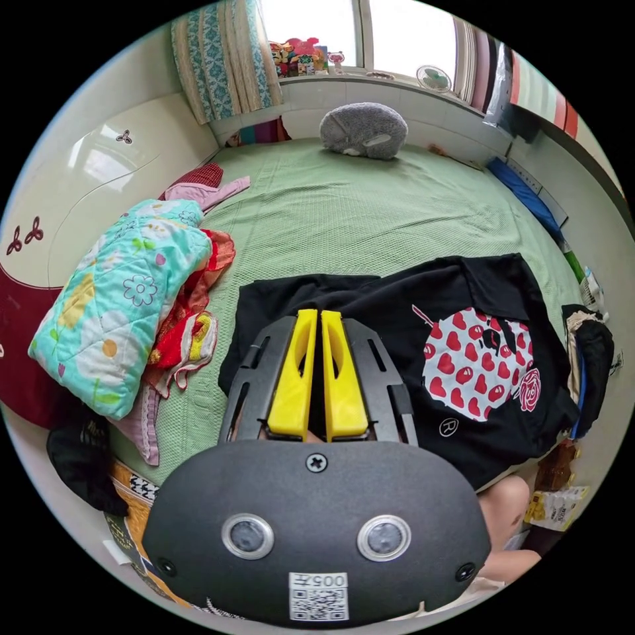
nearer the camera, point (233,232) or point (301,184) = point (233,232)
distance camera to point (303,260) (inches) = 17
shallower of point (377,170) and point (309,202) = point (309,202)
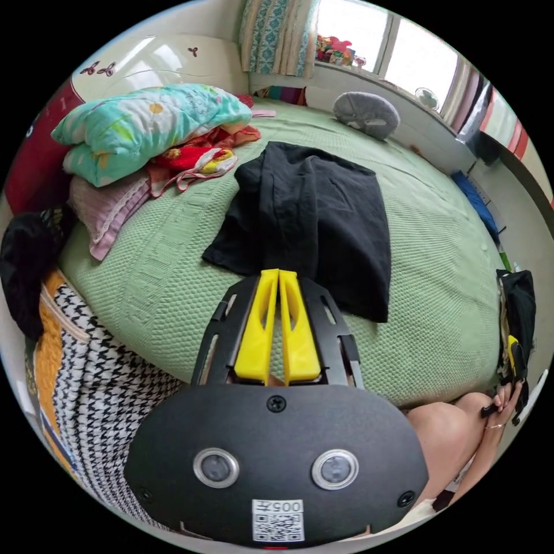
nearer the camera, point (157,276) or point (368,200) = point (157,276)
distance camera to point (242,274) (inches) = 8
shallower of point (379,198) and point (294,246) = point (294,246)
